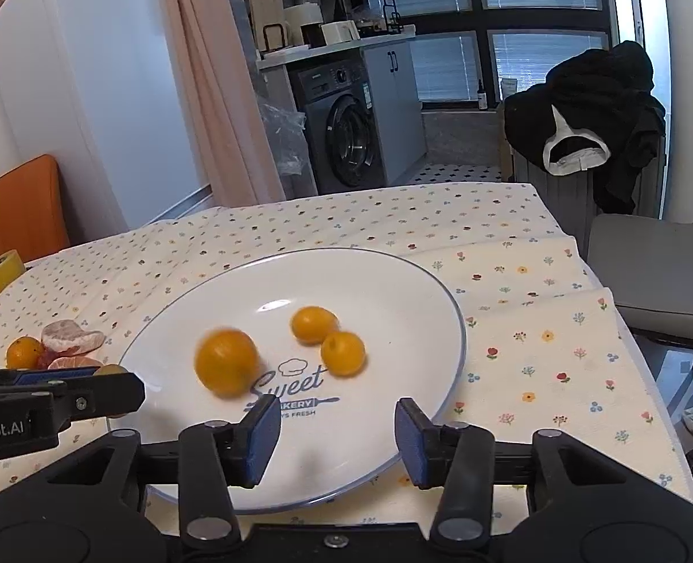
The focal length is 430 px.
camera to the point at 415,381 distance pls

The camera is 212 mm from the point at 415,381.

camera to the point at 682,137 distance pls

The camera is 788 mm from the point at 682,137.

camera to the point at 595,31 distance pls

The camera is 1812 mm from the point at 595,31.

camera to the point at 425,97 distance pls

The camera is 2592 mm from the point at 425,97.

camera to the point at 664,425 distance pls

The camera is 164 mm from the point at 664,425.

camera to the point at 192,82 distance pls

The camera is 1084 mm from the point at 192,82.

